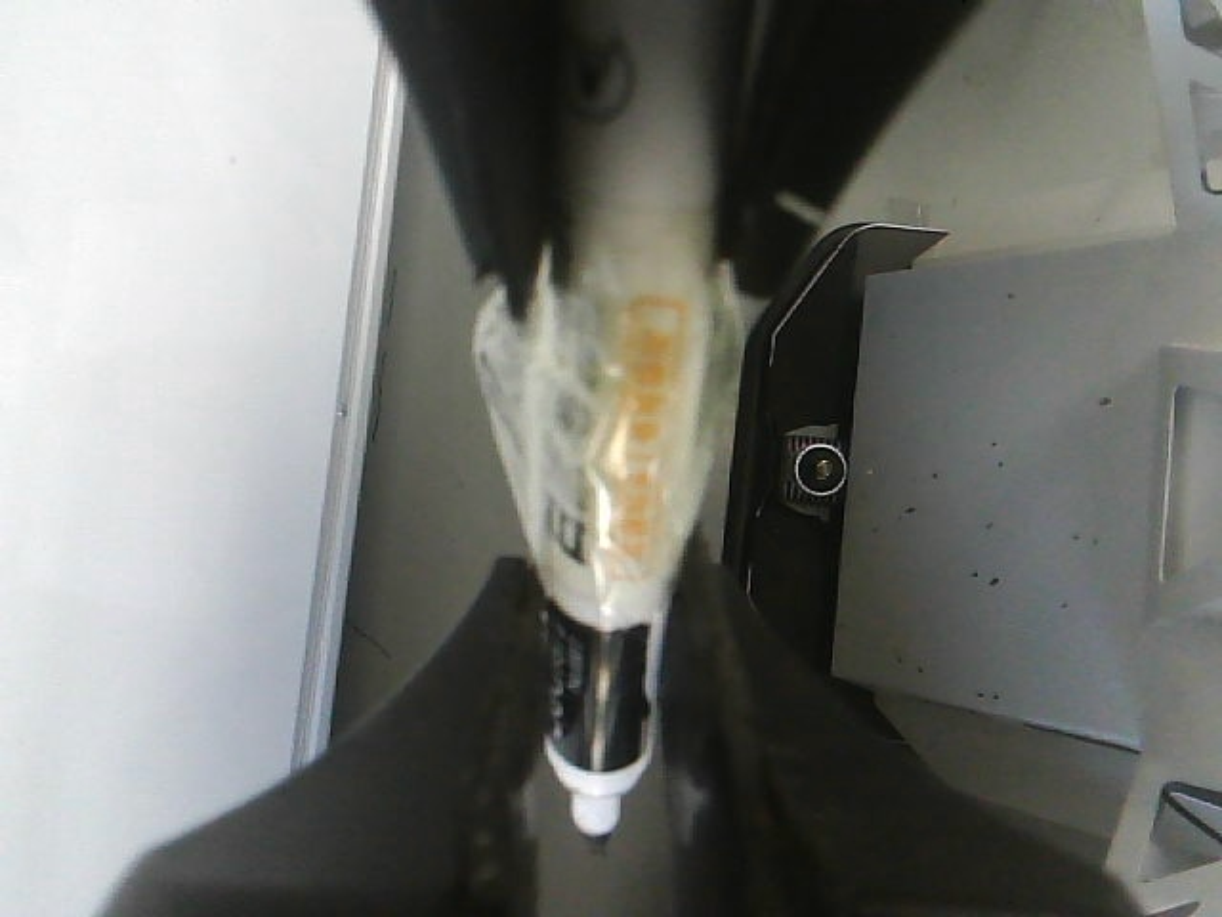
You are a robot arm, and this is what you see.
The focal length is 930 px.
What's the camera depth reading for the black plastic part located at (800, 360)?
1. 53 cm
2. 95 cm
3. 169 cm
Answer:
2.
